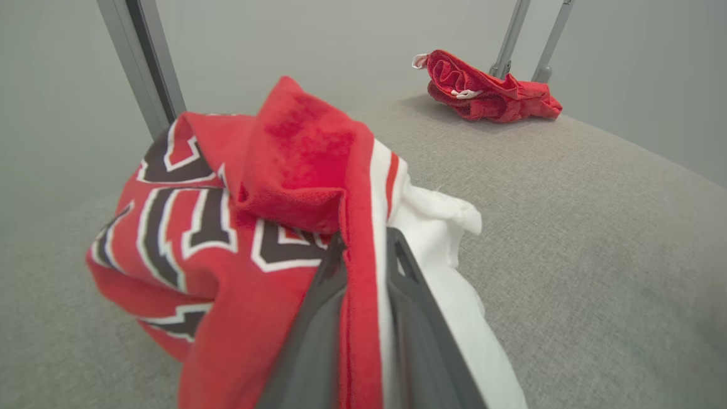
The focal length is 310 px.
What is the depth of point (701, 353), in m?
0.18
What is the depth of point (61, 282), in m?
0.16
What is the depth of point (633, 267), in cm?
21.8
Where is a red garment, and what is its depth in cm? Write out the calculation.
Pixel: (504, 101)
Edges: (476, 120), (491, 76)
Size in pixels = sqrt((491 - 476)**2 + (120 - 76)**2) = 46 px
Real size ~ 4.9 cm
Depth = focal length * real size / size in pixels = 310 * 4.9 / 46 = 33.0 cm
